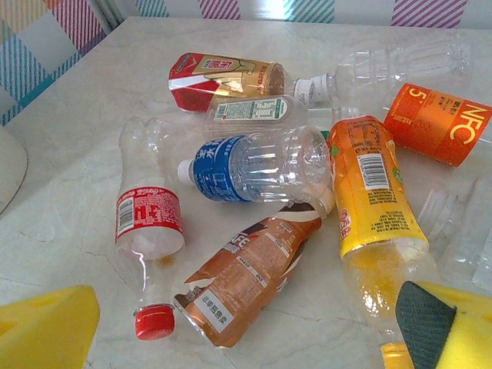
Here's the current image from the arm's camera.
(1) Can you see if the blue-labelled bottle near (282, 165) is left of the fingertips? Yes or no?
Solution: No.
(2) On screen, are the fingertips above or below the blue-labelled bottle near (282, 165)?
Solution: Below.
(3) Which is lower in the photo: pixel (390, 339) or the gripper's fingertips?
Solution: Pixel (390, 339).
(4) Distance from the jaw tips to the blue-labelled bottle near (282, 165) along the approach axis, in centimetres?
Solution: 15.8
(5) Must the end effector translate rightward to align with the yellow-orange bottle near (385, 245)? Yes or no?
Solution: Yes.
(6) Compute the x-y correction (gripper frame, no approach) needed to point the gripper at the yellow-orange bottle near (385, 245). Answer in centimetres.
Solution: 9.7 right, 5.7 down
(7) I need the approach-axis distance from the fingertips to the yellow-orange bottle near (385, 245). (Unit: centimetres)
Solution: 10.1
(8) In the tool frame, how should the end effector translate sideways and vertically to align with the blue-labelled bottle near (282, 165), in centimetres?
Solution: 3.0 right, 2.1 down
